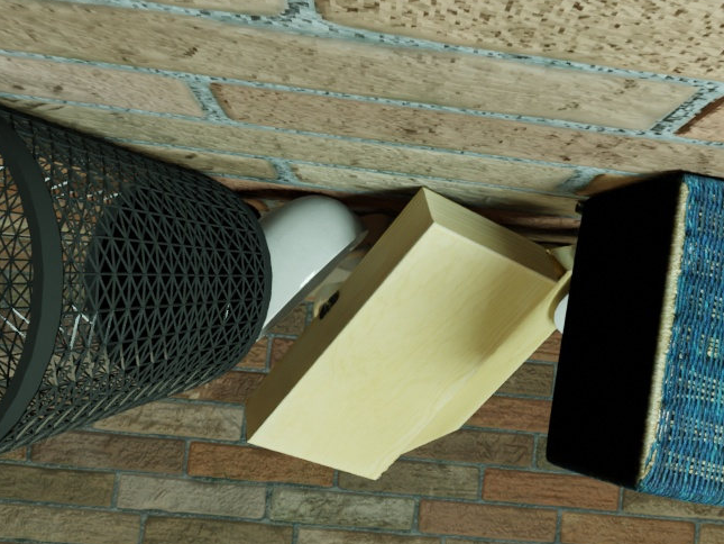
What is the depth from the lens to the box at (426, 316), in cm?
85.0
